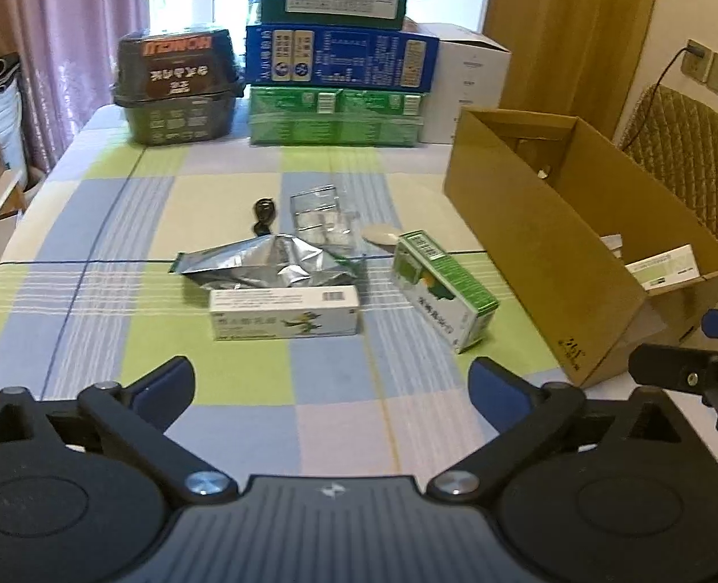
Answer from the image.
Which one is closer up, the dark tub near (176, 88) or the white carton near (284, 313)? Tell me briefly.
The white carton is the nearer one.
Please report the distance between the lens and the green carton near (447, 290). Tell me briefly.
Around 368 mm.
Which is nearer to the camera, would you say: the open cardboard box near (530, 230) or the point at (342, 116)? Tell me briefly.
The open cardboard box near (530, 230) is closest.
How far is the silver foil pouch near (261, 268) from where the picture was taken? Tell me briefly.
It's roughly 386 mm from the lens.
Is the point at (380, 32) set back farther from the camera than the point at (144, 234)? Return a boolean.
True
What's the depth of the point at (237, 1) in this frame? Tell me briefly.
Its depth is about 1528 mm.
